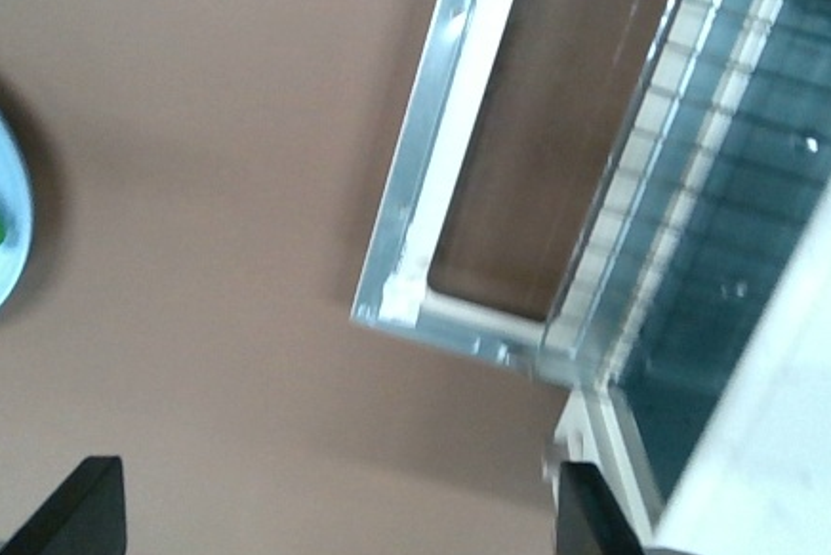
**Question:** From the tips of the fingers, how far is it to the rack at (736,170)? Reply in plain English.
**Answer:** Approximately 34.9 cm.

